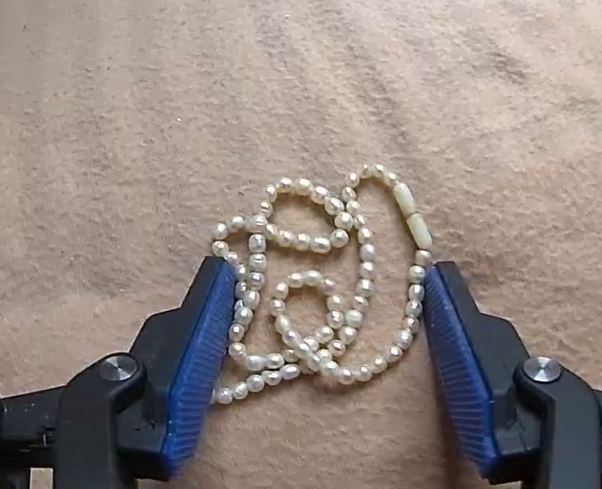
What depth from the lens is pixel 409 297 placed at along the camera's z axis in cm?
12.3

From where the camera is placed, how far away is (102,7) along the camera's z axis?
0.529 feet

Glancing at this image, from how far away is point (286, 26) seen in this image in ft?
0.500

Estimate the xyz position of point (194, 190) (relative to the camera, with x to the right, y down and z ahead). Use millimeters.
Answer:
(-29, -14, 136)

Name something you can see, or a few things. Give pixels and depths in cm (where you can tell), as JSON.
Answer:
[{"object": "white pearl necklace", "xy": [322, 282]}, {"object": "tan blanket", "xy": [77, 119], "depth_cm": 14.6}]

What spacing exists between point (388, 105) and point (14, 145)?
120 mm

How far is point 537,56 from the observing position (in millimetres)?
143

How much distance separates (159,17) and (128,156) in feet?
0.181

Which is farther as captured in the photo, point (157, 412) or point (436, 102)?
point (436, 102)

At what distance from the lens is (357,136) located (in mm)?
138

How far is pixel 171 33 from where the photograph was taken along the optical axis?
155 millimetres

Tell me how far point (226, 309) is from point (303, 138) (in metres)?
0.053

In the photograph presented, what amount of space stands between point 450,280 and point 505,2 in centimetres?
10.6

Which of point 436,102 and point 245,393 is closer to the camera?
point 245,393

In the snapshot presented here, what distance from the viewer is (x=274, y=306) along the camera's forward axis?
0.123m

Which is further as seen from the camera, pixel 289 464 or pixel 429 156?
pixel 429 156

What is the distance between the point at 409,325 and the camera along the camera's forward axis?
0.395 ft

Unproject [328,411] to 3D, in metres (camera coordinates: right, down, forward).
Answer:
(0.006, 0.040, 0.116)
